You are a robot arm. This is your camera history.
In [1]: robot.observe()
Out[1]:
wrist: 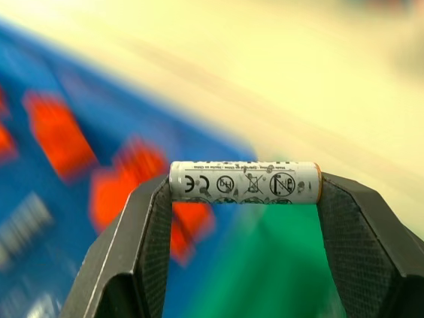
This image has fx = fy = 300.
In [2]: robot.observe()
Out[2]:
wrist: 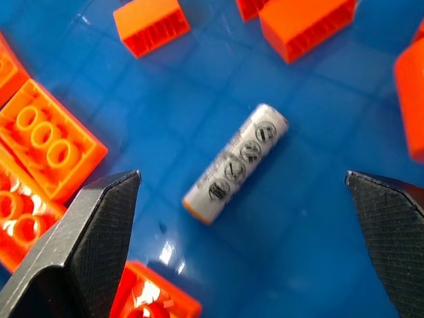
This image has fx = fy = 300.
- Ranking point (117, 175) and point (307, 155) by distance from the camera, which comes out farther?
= point (307, 155)
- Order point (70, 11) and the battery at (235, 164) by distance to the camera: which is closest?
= battery at (235, 164)
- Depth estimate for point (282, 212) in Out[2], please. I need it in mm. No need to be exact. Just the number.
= 108
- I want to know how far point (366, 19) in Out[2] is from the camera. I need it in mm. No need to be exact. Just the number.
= 120
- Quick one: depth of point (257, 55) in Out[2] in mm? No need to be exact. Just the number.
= 130
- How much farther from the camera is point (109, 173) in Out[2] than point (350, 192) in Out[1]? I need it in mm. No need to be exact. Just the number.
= 54
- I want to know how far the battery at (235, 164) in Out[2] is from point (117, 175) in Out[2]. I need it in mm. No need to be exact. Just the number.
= 42
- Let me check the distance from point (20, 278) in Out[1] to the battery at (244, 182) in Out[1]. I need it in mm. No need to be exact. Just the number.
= 175
